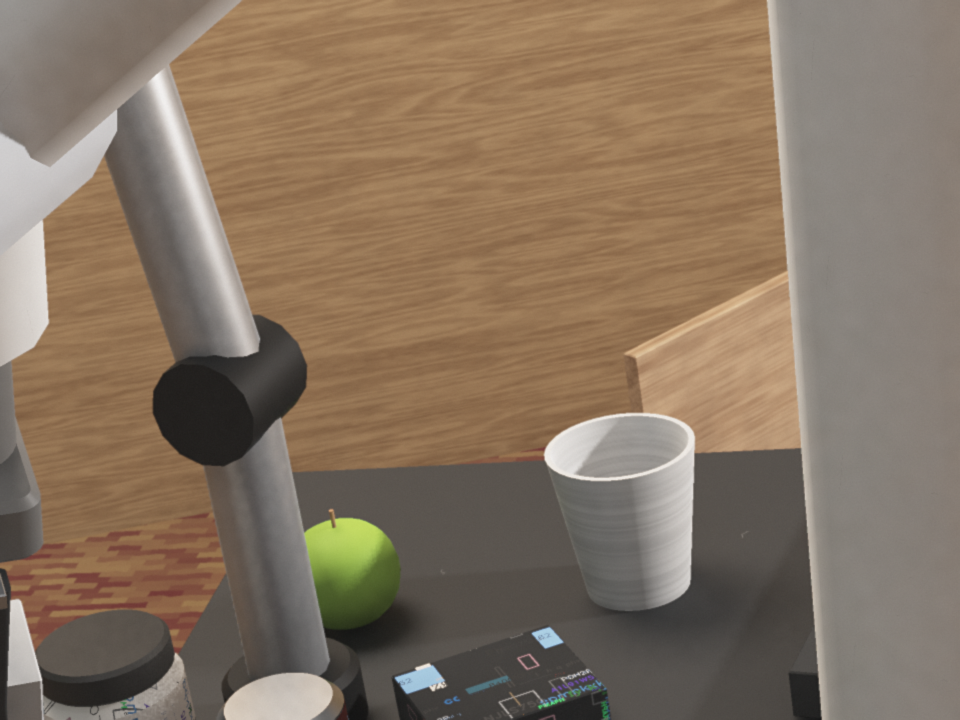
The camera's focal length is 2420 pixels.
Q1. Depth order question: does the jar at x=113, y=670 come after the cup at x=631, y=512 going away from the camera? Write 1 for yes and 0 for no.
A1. 0

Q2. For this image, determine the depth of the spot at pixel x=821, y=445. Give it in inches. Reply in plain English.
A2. The depth at the spot at pixel x=821, y=445 is 28.0 inches.

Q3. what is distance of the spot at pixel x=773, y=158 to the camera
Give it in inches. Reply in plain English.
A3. In camera coordinates, the spot at pixel x=773, y=158 has a depth of 132.6 inches.

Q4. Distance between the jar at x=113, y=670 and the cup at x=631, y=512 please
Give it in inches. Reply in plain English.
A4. Between the jar at x=113, y=670 and the cup at x=631, y=512, the distance is 13.4 inches.

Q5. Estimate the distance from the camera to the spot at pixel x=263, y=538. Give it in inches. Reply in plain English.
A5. Looking through the camera, the spot at pixel x=263, y=538 is about 45.7 inches away.

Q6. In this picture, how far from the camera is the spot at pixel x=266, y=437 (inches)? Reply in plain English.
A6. From where the picture was taken, the spot at pixel x=266, y=437 is about 45.1 inches away.

